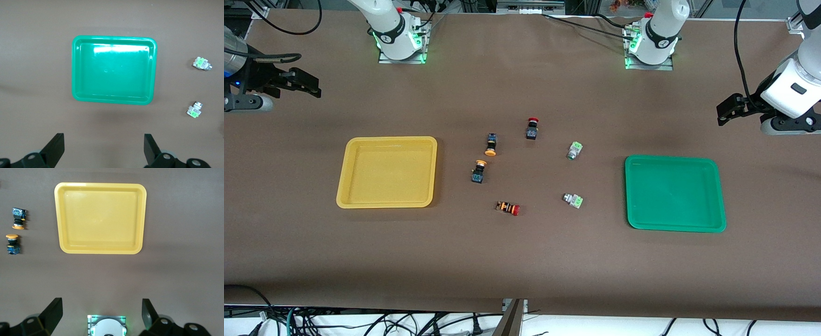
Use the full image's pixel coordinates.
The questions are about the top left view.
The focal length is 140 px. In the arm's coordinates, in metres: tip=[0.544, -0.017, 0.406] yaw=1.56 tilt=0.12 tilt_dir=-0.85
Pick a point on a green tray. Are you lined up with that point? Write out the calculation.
Green tray: at (114, 70)
Spot straight below the gripper: (119, 84)
Offset right in the image ~ -0.020 m
Offset up in the image ~ 0.059 m
Image right, in the arm's axes = (cos(yaw), sin(yaw)) = (cos(1.56), sin(1.56)) = (0.011, 1.000)
Image up, in the arm's axes = (-sin(yaw), cos(yaw)) = (-1.000, 0.011)
Move = offset right * image right + offset up * image up = -0.020 * (0.011, 1.000) + 0.059 * (-1.000, 0.011) = (-0.059, -0.019) m
New position = tip + move = (0.544, -0.017) + (-0.059, -0.019) = (0.485, -0.036) m
Distance to move = sqrt((-0.059)**2 + (-0.019)**2) = 0.062 m
Lined up (within 0.02 m)? 0.062 >= 0.02, so no
